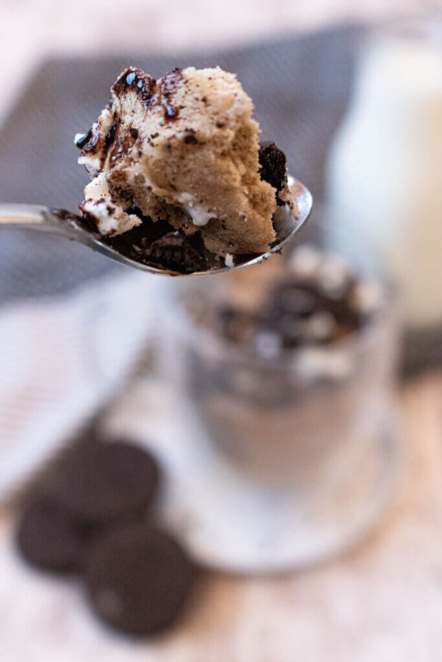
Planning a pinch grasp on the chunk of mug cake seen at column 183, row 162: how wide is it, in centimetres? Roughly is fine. About 4cm
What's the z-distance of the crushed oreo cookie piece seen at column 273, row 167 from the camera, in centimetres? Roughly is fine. About 21cm
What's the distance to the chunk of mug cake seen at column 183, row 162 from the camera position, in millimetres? About 204mm
